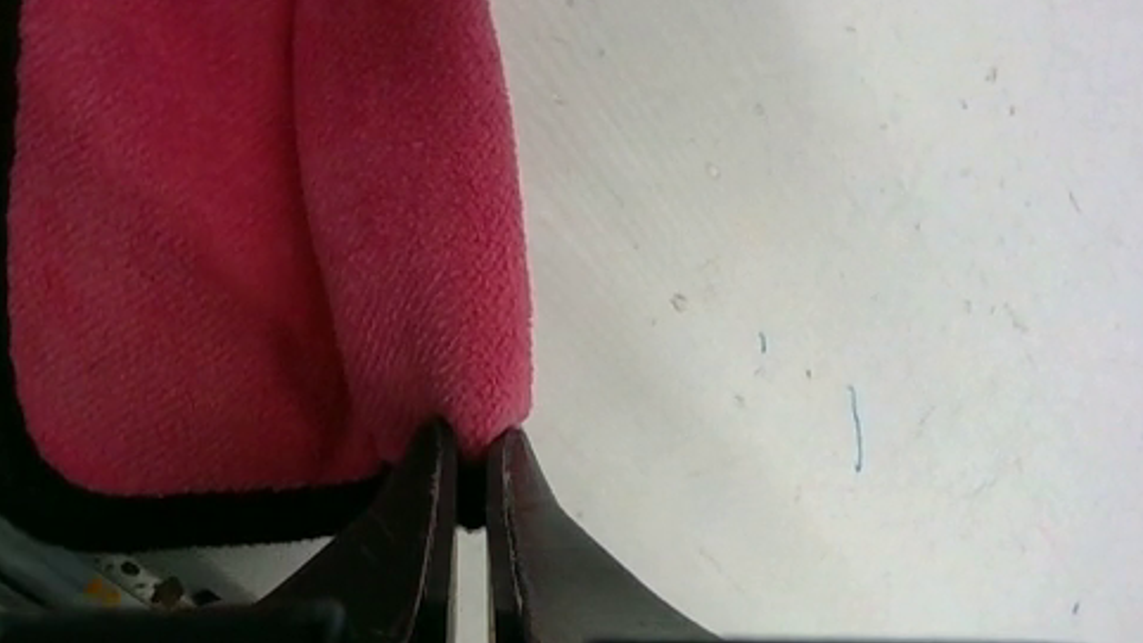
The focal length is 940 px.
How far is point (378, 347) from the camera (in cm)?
13.5
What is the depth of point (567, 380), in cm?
21.1
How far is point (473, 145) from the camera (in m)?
0.134
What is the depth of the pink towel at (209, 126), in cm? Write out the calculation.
True size ≈ 7.2 cm
Opposite edges: (17, 126), (511, 126)
Apparent size = 511 − 17 = 494 px
Depth = focal length × true size / apparent size = 940 × 7.2 / 494 = 13.7 cm
